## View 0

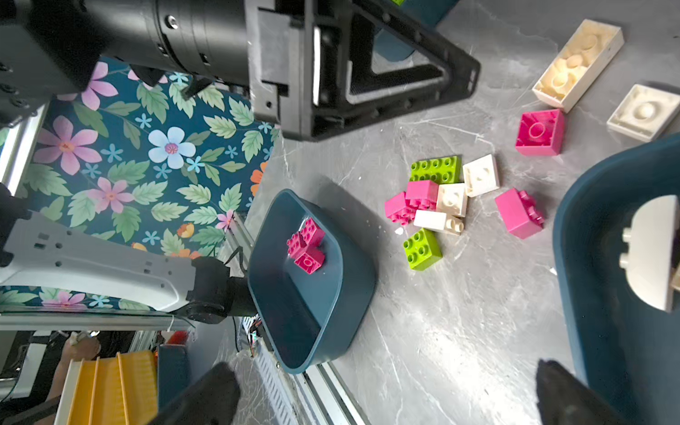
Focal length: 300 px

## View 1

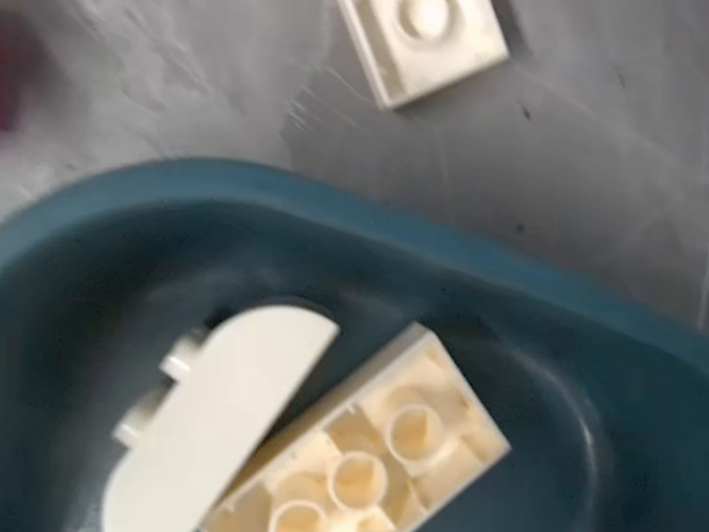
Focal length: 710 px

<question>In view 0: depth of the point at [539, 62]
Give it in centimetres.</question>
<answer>About 27.0 cm from the camera.</answer>
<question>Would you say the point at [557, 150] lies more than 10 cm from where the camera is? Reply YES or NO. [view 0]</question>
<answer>YES</answer>
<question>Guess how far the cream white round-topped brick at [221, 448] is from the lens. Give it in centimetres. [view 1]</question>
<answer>It's about 13.9 cm away.</answer>
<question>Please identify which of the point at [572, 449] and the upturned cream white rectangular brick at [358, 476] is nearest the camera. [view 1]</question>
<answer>Closer: the upturned cream white rectangular brick at [358, 476]</answer>
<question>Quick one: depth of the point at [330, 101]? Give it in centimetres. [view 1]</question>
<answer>It's about 17.5 cm away.</answer>
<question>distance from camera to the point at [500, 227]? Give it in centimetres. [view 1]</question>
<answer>18.2 cm.</answer>
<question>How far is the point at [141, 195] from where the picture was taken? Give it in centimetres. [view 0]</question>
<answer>It's about 76.6 cm away.</answer>
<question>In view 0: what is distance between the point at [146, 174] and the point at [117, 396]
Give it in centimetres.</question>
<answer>Roughly 44.3 cm.</answer>
